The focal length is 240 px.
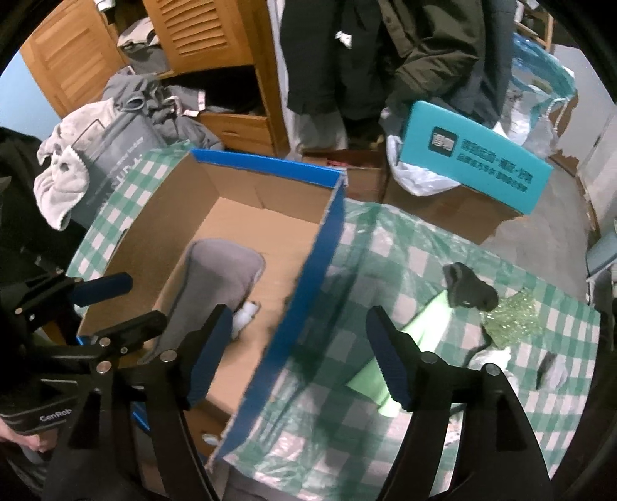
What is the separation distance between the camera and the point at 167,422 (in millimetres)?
45

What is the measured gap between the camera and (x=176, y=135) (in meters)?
0.729

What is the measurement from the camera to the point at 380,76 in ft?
1.302

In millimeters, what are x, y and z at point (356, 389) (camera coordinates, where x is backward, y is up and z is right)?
(-225, -156, 64)

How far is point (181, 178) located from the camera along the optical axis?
0.294m

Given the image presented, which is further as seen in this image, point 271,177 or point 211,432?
point 271,177

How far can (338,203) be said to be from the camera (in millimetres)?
226

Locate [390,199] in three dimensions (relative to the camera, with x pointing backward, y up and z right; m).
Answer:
(-0.587, 0.132, 0.243)

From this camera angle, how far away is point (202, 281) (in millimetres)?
281

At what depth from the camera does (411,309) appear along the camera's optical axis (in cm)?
26.1

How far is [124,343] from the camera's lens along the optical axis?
101mm

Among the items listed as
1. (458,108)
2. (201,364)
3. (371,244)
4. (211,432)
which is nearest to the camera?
(201,364)

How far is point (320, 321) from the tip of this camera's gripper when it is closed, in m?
0.142

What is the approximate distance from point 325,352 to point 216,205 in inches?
11.06

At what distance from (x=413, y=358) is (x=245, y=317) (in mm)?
224

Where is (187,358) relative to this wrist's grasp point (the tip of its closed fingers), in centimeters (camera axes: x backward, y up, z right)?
(5.6, -0.3, -4.1)

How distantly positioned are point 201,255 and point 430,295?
30.4 cm

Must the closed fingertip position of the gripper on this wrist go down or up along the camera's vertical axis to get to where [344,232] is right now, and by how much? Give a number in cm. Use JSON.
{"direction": "up", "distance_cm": 5.8}

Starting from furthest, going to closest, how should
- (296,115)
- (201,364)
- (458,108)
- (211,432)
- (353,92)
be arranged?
(296,115)
(353,92)
(458,108)
(211,432)
(201,364)

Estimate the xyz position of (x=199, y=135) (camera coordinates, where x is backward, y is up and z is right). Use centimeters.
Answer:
(-80.1, 44.7, -38.9)

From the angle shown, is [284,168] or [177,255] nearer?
[284,168]

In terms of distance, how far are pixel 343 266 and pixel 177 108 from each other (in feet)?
3.050

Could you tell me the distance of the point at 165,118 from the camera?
2.371 ft

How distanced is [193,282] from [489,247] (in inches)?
34.28

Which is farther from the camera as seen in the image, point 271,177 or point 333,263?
point 333,263

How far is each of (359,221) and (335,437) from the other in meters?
0.274

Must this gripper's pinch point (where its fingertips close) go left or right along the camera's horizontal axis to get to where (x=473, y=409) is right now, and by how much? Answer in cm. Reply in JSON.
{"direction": "right", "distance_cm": 6.0}
